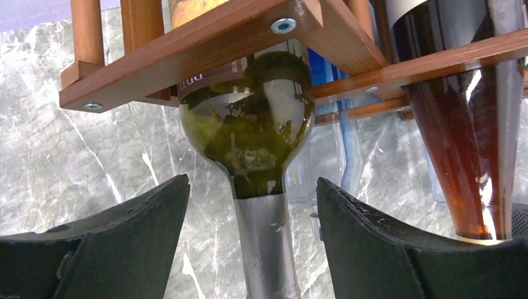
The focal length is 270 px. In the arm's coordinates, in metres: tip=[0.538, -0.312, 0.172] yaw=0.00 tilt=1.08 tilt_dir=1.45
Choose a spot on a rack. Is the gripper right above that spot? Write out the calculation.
Rack: at (230, 30)
Spot straight below the gripper: (252, 182)
Offset right in the image ~ -0.022 m
Offset up in the image ~ 0.040 m
Image right, in the arm's axes = (cos(yaw), sin(yaw)) = (cos(0.00), sin(0.00)) = (1.000, 0.000)
Image up, in the arm's axes = (-sin(yaw), cos(yaw)) = (0.000, 1.000)
Move = offset right * image right + offset up * image up = -0.022 * (1.000, 0.000) + 0.040 * (0.000, 1.000) = (-0.022, 0.040) m
New position = tip + move = (0.538, -0.312) + (-0.022, 0.040) = (0.516, -0.272) m
Distance to move = sqrt((-0.022)**2 + 0.040**2) = 0.046 m
Lined up (within 0.02 m)? 0.046 >= 0.02, so no
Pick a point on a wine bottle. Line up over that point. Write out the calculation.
Wine bottle: at (464, 103)
Spot straight below the gripper: (252, 182)
Offset right in the image ~ 0.134 m
Offset up in the image ~ 0.053 m
Image right, in the arm's axes = (cos(yaw), sin(yaw)) = (cos(0.00), sin(0.00)) = (1.000, 0.000)
Image up, in the arm's axes = (-sin(yaw), cos(yaw)) = (0.000, 1.000)
Move = offset right * image right + offset up * image up = 0.134 * (1.000, 0.000) + 0.053 * (0.000, 1.000) = (0.134, 0.053) m
New position = tip + move = (0.538, -0.312) + (0.134, 0.053) = (0.672, -0.259) m
Distance to move = sqrt(0.134**2 + 0.053**2) = 0.144 m
Lined up to begin with (within 0.02 m)? 0.144 >= 0.02, so no
